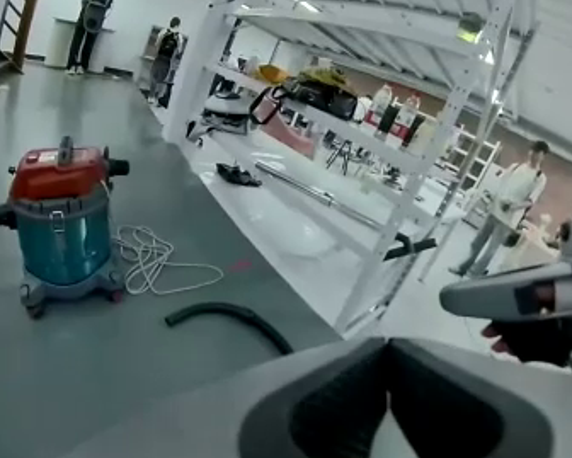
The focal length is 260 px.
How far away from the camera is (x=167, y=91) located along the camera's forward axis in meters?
4.529

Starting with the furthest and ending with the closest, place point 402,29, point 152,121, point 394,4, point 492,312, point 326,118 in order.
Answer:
point 152,121 → point 394,4 → point 326,118 → point 402,29 → point 492,312

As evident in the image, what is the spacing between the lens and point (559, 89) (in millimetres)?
2021

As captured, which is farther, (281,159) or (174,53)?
(174,53)

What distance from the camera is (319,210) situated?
107.6 centimetres

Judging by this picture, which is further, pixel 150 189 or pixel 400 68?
pixel 150 189

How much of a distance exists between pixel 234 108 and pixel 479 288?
1895 mm

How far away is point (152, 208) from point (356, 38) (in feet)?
4.474

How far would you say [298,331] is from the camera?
38.16 inches

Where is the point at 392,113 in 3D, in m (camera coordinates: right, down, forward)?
(0.387, -0.455, 0.873)

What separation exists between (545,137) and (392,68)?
526.3cm

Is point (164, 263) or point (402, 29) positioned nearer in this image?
point (402, 29)

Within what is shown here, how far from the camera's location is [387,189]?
1.500 meters

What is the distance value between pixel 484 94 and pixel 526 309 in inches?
52.48

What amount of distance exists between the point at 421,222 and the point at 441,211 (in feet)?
0.435

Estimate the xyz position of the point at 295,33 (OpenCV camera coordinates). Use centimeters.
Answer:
(-2.8, -134.2, 154.9)

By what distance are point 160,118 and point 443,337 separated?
3414 millimetres

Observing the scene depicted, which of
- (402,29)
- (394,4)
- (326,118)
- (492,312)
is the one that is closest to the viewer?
(492,312)

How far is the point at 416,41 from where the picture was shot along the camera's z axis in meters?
0.659

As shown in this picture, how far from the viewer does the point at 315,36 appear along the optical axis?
4.600ft

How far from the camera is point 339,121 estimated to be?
0.938 metres

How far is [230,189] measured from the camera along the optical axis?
2.133 meters

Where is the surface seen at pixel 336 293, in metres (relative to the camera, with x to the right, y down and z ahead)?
(0.264, 0.362, 1.401)
